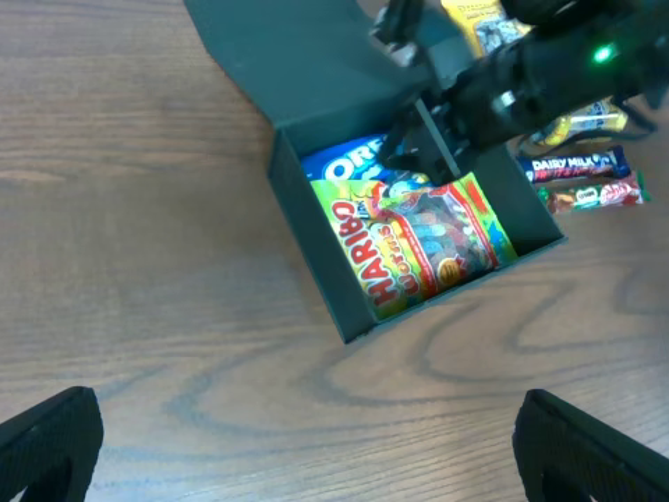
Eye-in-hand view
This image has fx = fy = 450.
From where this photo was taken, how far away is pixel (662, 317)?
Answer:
49.4cm
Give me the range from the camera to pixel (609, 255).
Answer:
50.5cm
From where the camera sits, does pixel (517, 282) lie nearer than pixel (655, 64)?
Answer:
No
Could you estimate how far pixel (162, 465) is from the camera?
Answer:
33.7cm
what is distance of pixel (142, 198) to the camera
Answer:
40.4cm
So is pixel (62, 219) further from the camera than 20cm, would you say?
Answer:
Yes
